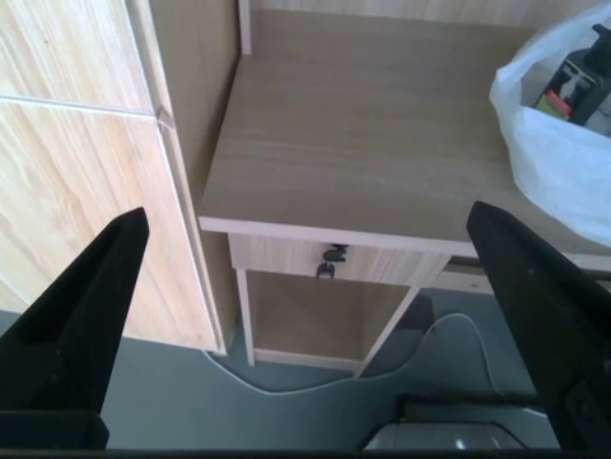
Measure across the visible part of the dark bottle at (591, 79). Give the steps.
Physical size ≈ 6.5 cm
Edge pixels: (564, 60), (608, 92)
Size in the image = √((608 - 564)² + (92 - 60)²) = 54 px
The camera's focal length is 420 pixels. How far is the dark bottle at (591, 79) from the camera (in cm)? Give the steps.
Distance = focal length · physical size / size in the image = 420 · 6.5 / 54 = 50.6 cm
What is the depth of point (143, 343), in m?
1.152
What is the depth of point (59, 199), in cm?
59.8
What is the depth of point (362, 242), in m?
0.505
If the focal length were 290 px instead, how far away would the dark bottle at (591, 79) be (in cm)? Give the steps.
Distance = focal length · physical size / size in the image = 290 · 6.5 / 54 = 34.9 cm
